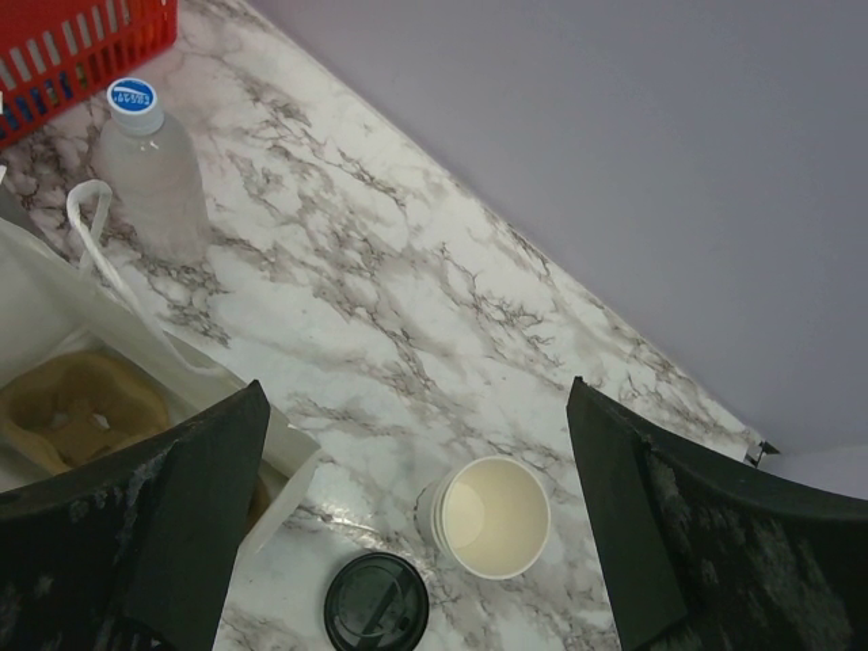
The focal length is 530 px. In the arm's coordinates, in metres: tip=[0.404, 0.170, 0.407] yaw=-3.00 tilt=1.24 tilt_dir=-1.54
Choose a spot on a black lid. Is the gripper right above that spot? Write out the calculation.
Black lid: pixel (377, 596)
Spot straight below the gripper: (304, 489)
Offset right in the image ≈ 0.070 m
Offset up in the image ≈ -0.093 m
Image right, in the arm's axes = (cos(yaw), sin(yaw)) = (cos(-3.00), sin(-3.00)) = (-0.990, -0.141)
Image up, in the arm's axes = (-sin(yaw), cos(yaw)) = (0.141, -0.990)
Move = offset right × image right + offset up × image up = 0.070 × (-0.990, -0.141) + (-0.093) × (0.141, -0.990) = (-0.082, 0.082) m
Target = tip + move = (0.404, 0.170) + (-0.082, 0.082) = (0.322, 0.252) m
Distance to move = √((-0.082)² + 0.082²) = 0.116 m
Lined up (within 0.02 m)? 0.116 ≥ 0.02, so no
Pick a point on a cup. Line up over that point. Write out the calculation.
Cup: pixel (483, 514)
Spot straight below the gripper: (304, 489)
Offset right in the image ≈ 0.164 m
Offset up in the image ≈ -0.024 m
Image right, in the arm's axes = (cos(yaw), sin(yaw)) = (cos(-3.00), sin(-3.00)) = (-0.990, -0.141)
Image up, in the arm's axes = (-sin(yaw), cos(yaw)) = (0.141, -0.990)
Move = offset right × image right + offset up × image up = 0.164 × (-0.990, -0.141) + (-0.024) × (0.141, -0.990) = (-0.166, 0.001) m
Target = tip + move = (0.404, 0.170) + (-0.166, 0.001) = (0.238, 0.171) m
Distance to move = √((-0.166)² + 0.001²) = 0.166 m
Lined up before moving (within 0.02 m)? 0.166 ≥ 0.02, so no
